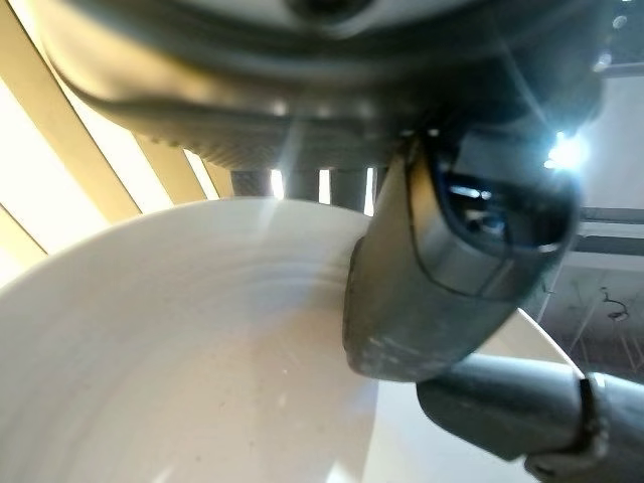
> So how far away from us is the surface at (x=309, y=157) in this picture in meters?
approximately 0.070 meters
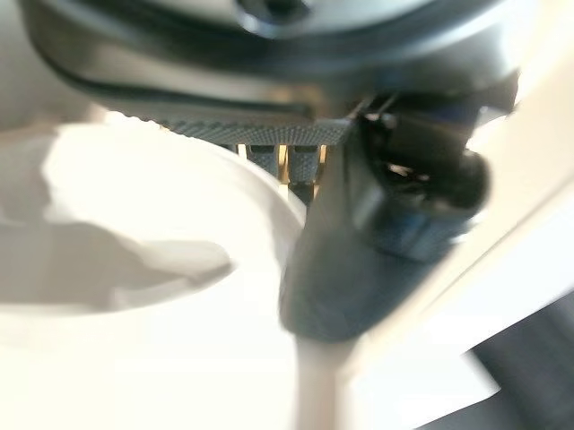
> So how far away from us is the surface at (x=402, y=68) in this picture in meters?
approximately 0.047 meters
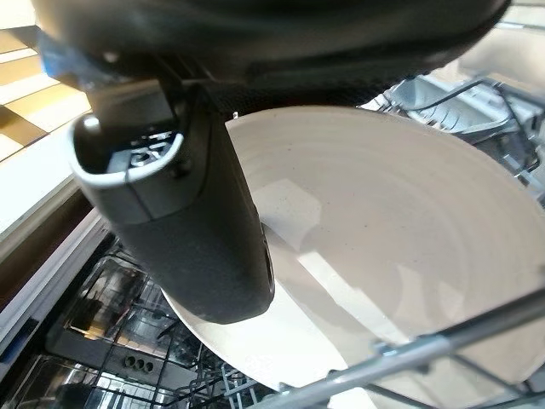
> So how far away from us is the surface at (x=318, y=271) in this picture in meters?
approximately 0.154 meters
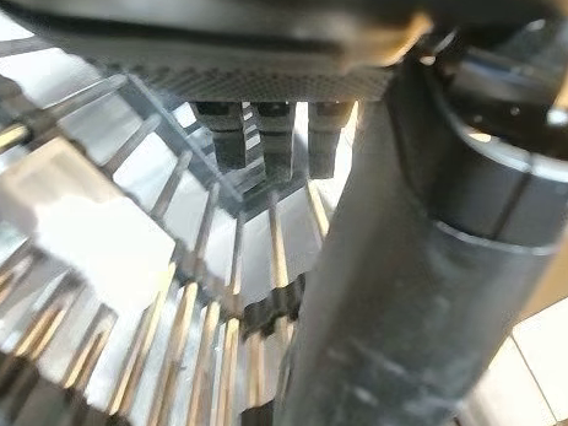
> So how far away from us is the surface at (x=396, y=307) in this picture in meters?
approximately 0.062 meters
